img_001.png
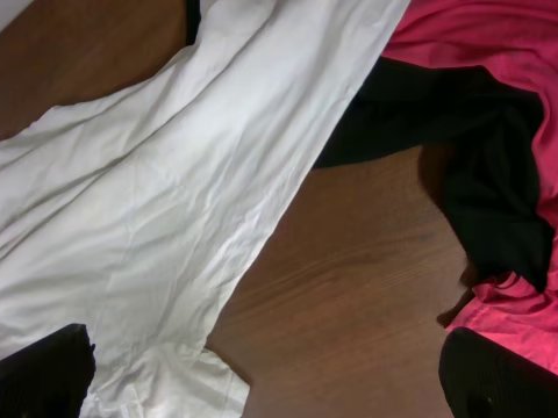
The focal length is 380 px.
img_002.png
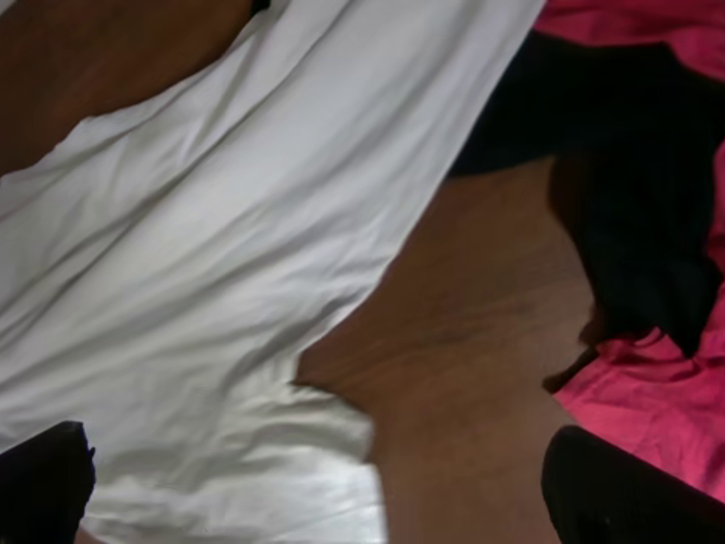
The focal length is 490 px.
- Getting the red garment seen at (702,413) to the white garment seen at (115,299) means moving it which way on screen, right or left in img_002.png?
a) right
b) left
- b
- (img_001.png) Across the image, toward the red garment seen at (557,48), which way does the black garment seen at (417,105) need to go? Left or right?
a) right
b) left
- a
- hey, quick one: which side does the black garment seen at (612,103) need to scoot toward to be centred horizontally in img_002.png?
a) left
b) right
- a
